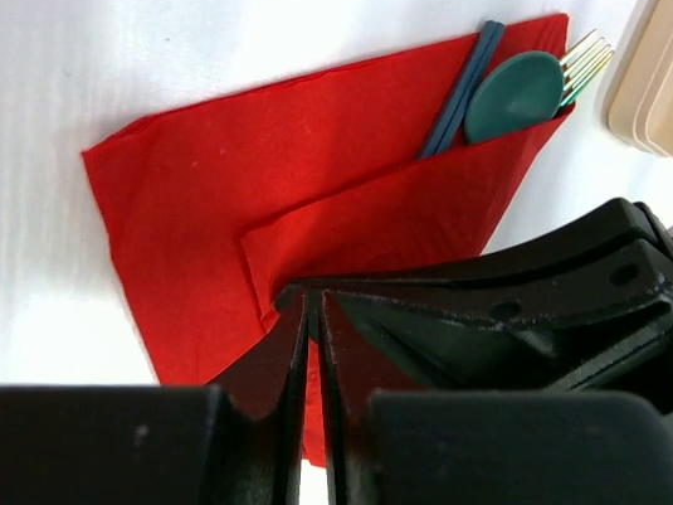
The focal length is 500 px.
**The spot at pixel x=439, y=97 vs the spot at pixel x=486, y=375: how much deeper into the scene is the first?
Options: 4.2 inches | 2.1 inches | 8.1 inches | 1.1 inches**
1.1 inches

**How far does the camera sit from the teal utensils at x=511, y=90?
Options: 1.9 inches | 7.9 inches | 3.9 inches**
7.9 inches

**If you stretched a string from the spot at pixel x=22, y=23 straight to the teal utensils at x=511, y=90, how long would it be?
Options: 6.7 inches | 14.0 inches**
6.7 inches

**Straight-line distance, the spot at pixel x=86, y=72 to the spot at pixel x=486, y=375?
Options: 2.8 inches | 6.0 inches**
6.0 inches

